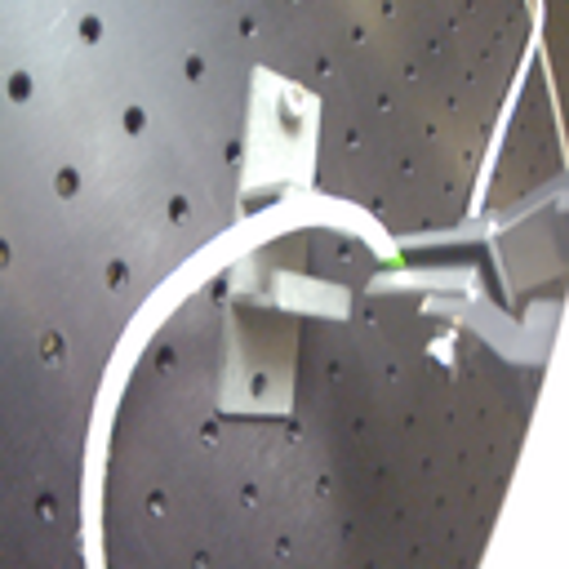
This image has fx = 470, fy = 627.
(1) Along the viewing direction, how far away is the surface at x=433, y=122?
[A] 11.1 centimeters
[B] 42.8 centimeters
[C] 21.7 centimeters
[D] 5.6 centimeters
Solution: C
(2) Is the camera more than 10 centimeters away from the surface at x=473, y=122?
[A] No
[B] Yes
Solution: B
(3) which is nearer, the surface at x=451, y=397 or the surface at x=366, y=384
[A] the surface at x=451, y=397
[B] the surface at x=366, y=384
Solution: B
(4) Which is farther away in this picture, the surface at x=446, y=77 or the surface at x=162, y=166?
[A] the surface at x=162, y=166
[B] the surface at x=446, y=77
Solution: B
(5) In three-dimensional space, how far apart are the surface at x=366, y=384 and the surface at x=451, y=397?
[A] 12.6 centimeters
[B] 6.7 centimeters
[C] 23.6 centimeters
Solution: B
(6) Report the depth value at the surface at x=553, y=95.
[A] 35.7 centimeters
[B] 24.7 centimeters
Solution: A
